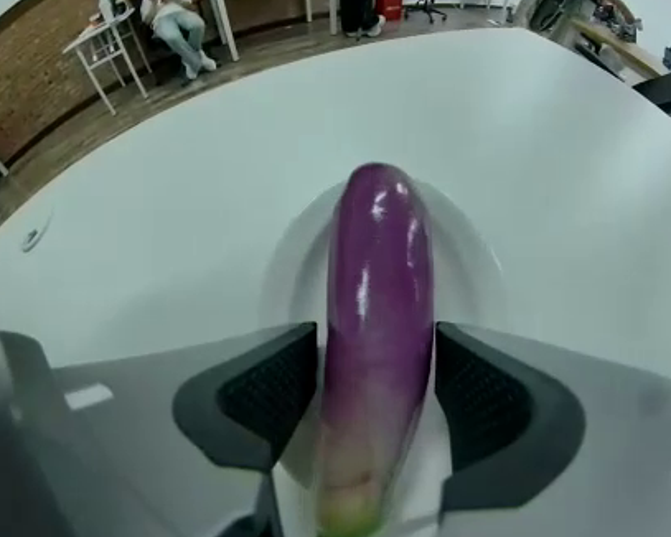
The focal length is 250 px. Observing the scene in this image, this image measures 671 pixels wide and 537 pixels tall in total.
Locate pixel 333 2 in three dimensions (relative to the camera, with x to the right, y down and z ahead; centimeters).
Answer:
(-15.6, -264.2, 164.3)

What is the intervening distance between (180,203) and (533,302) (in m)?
0.24

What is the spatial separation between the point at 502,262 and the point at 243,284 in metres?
0.15

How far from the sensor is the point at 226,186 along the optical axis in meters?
0.17

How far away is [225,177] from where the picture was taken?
0.577 feet

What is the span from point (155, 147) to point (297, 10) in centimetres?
346.7

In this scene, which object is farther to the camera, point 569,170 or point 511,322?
point 569,170

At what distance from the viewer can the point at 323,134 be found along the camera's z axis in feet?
0.60

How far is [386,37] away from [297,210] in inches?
114.76

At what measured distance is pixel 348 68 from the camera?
23.4 cm

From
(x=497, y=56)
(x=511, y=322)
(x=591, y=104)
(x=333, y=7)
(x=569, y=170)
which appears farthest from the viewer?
(x=333, y=7)

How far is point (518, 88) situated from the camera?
0.649 feet

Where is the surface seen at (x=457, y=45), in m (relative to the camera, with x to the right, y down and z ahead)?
(0.183, -0.346, 0.257)

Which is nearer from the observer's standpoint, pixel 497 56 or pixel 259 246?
pixel 259 246

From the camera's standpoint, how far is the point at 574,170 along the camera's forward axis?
0.14 meters

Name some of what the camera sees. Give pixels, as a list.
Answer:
- eggplant (376, 282)

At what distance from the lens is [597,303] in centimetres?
10.5

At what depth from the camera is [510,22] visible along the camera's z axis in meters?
2.11
